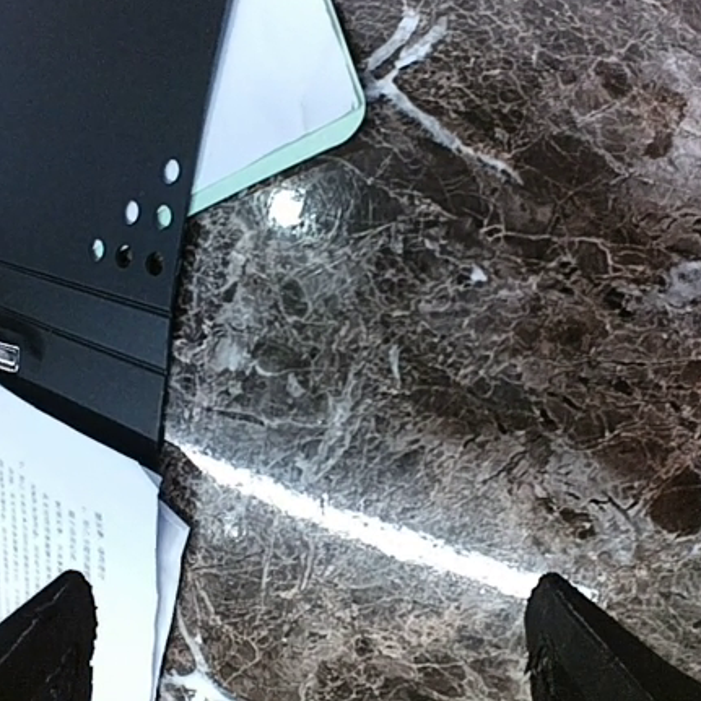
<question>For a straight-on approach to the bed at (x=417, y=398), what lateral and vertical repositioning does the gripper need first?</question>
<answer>No bed in view, so I can't say.</answer>
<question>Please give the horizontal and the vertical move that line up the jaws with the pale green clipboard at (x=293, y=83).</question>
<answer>Left by 1 centimetre, up by 9 centimetres.</answer>
